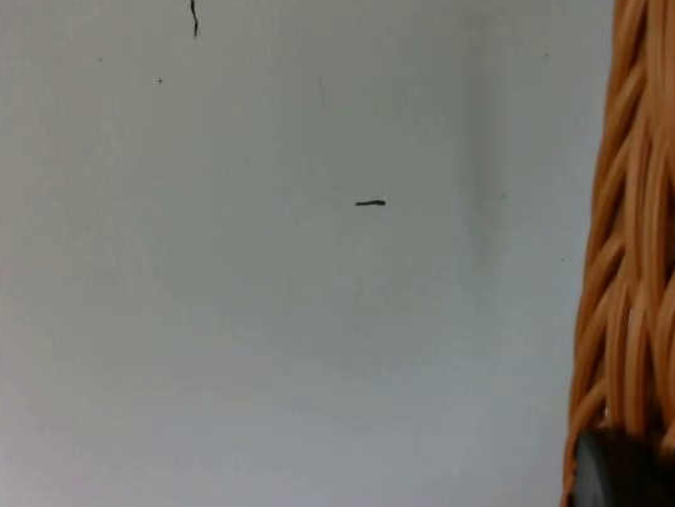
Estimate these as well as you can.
From the lens, the point at (258, 91) is about 309 mm away.
The picture puts the point at (126, 106) at a depth of 292 mm.
The point at (439, 56) has a depth from the camera of 336 mm.
The depth at the point at (326, 327) is 334 mm.
Looking through the camera, the point at (227, 33) is about 301 mm away.
The z-distance from the camera to the point at (213, 274) is 313 mm.
The camera's distance to the point at (554, 332) comes out to 379 mm.
